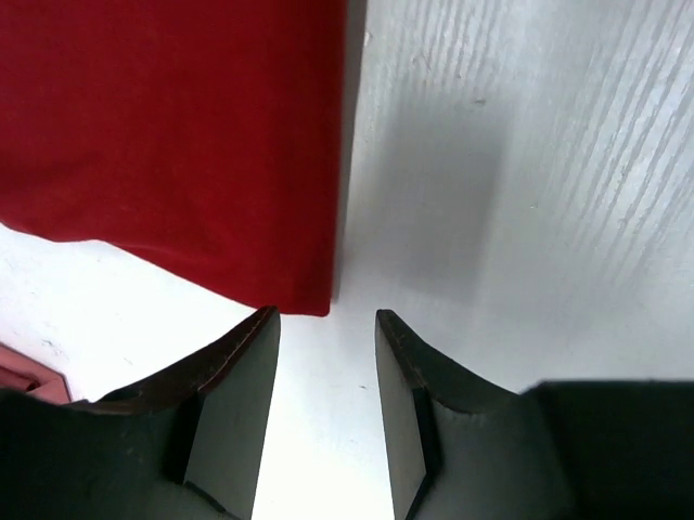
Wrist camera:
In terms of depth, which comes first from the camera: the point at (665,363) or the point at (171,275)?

point at (665,363)

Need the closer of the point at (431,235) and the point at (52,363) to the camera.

point at (431,235)

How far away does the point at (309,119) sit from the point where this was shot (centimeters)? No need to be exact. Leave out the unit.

14

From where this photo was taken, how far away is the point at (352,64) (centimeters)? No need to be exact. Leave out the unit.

13

